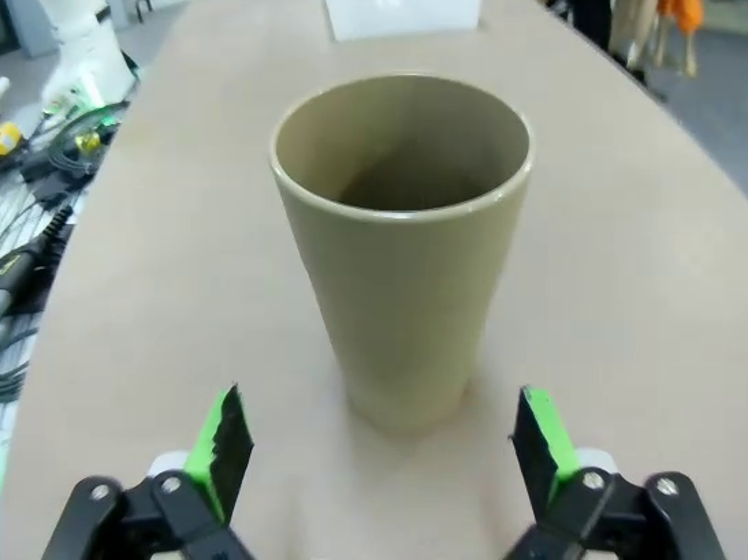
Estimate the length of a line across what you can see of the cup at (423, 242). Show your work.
True size ≈ 7.5 cm
Opposite edges: (311, 280), (519, 210)
Size in the image = √((519 - 311)² + (280 - 210)²) = 219 px
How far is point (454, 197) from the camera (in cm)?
21.7
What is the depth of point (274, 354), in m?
0.29
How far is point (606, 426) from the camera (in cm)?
23.9
